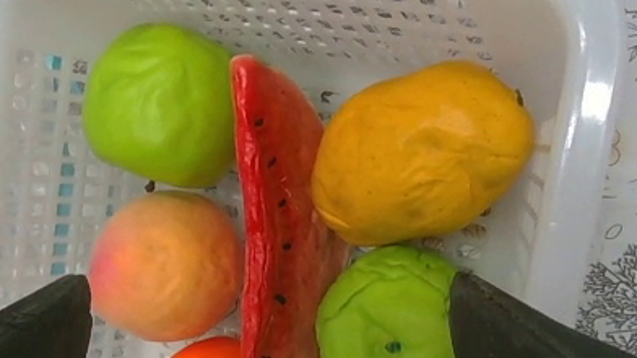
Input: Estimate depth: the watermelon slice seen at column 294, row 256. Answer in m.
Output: Roughly 0.271 meters from the viewpoint.
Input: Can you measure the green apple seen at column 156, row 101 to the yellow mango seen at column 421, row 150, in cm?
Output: Just about 11.4 centimeters.
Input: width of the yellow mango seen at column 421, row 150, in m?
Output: 0.060 meters
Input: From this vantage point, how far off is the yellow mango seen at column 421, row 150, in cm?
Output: Close to 22.6 centimeters.
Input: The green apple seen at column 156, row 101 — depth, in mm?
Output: The camera is 271 millimeters from the green apple seen at column 156, row 101.
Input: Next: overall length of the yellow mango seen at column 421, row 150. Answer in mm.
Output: Looks like 85 millimeters.
